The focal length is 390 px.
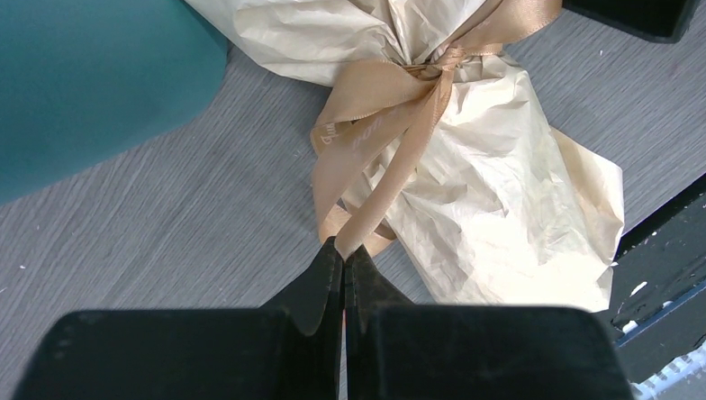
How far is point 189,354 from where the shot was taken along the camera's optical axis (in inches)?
1.24

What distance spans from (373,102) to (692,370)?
33.4 cm

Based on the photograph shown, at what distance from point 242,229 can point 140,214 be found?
0.217 ft

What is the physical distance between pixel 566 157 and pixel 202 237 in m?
0.220

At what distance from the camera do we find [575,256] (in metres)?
0.188

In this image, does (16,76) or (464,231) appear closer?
(16,76)

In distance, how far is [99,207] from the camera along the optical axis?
0.801 ft

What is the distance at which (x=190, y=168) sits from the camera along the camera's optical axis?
234 mm

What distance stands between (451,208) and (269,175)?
11.6 cm

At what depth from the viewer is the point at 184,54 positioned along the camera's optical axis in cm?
14.8

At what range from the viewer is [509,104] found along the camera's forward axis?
16.5 cm

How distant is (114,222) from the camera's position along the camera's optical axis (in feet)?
0.817

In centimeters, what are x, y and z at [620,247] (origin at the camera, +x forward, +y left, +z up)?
(25.8, -17.8, -3.1)

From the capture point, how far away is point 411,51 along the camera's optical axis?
6.50 inches

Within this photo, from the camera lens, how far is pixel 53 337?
0.108 ft

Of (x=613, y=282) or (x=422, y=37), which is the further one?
(x=613, y=282)

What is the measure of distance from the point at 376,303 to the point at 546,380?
2.13 inches

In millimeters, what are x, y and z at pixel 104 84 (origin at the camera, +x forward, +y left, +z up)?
(109, 71, 33)

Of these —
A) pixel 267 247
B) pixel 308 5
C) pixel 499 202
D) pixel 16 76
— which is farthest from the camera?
pixel 267 247

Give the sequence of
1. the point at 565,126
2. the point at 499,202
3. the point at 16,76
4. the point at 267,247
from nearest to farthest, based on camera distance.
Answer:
the point at 16,76 → the point at 499,202 → the point at 565,126 → the point at 267,247

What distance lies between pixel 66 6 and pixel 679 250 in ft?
1.122

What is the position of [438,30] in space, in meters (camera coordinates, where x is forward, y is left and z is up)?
(0.150, -0.033, 0.066)

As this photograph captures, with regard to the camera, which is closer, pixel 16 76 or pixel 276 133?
pixel 16 76
